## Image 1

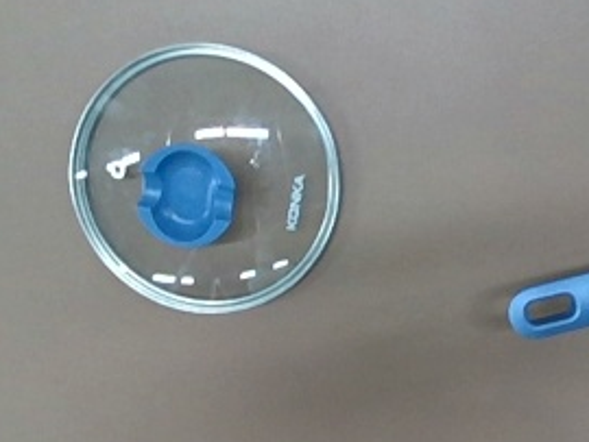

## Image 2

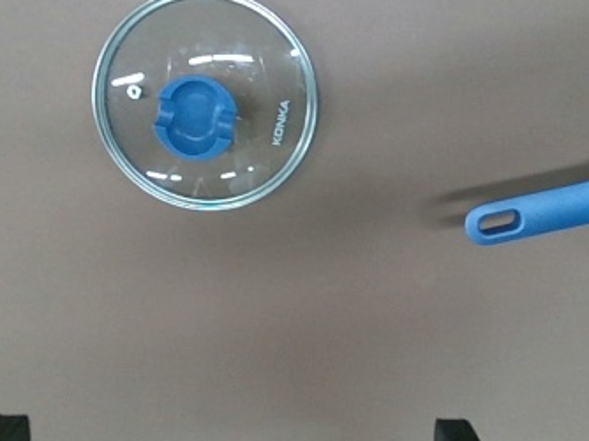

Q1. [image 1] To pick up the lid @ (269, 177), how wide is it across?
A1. Approximately 17.3cm.

